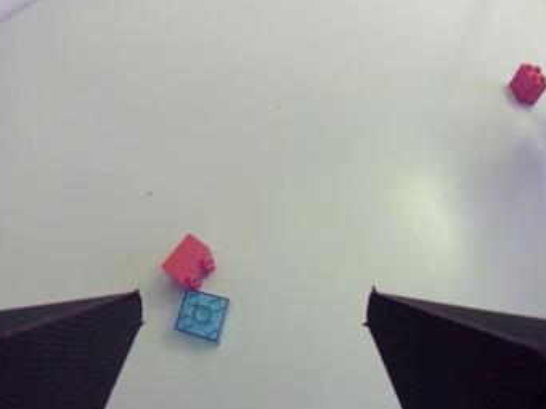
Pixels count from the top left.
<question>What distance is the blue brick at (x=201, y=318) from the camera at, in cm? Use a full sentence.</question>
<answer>The range from the camera to the blue brick at (x=201, y=318) is 23.9 centimetres.</answer>
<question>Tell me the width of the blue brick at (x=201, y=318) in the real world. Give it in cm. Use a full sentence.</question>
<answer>The true width of the blue brick at (x=201, y=318) is 3.2 centimetres.</answer>
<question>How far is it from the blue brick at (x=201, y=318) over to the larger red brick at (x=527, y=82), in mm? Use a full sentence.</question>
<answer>Taking depth into account, the blue brick at (x=201, y=318) and the larger red brick at (x=527, y=82) are 433 millimetres apart.</answer>
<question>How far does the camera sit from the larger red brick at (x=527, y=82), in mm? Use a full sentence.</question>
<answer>In this image, the depth of the larger red brick at (x=527, y=82) is roughly 323 millimetres.</answer>
